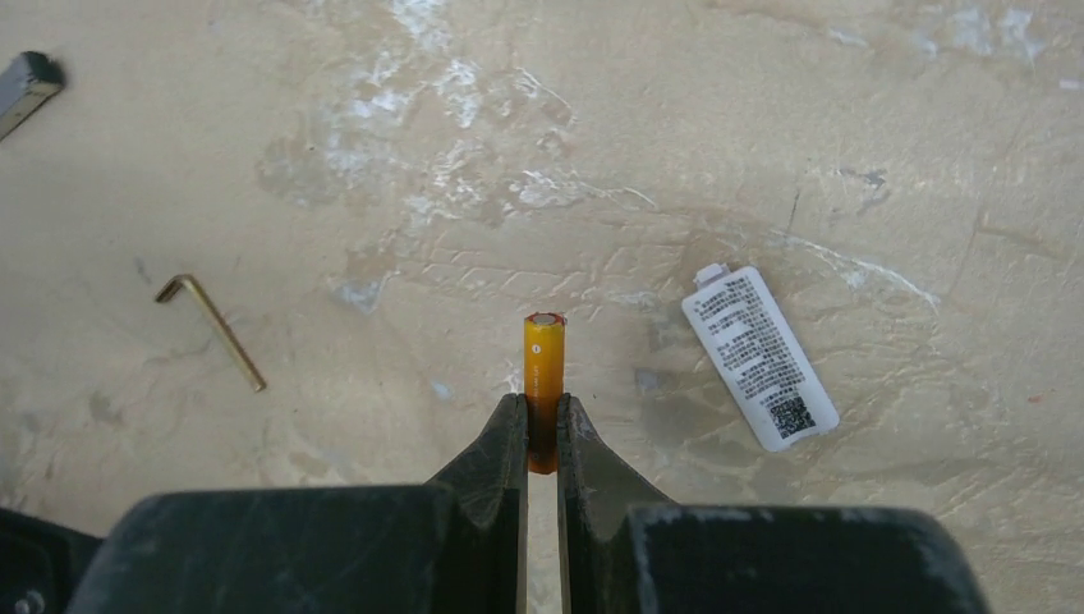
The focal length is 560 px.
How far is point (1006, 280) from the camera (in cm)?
14.6
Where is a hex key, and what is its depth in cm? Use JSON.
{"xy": [182, 282], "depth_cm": 23.2}
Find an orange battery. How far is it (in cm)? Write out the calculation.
Pixel: (543, 326)
Edge pixels: (541, 473), (545, 314)
Size in pixels = sqrt((545 - 541)^2 + (473 - 314)^2) = 159 px
Physical size: about 4.0 cm
Depth = focal length * physical size / size in pixels = 560 * 4.0 / 159 = 14.1 cm
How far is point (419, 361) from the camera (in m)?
0.205
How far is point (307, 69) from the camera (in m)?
0.199
